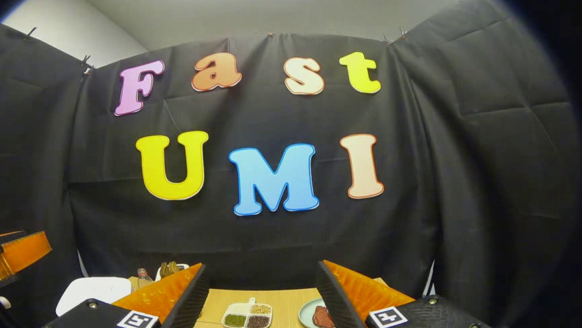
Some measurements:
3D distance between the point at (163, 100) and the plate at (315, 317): 116.5 cm.
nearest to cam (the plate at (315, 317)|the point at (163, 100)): The plate at (315, 317).
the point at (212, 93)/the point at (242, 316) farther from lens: The point at (212, 93).
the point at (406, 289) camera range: 77.4 cm.
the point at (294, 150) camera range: 89.1 cm.
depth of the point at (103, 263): 62.8 cm.
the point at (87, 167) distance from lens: 68.8 cm.
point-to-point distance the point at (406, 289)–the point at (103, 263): 147.2 cm.
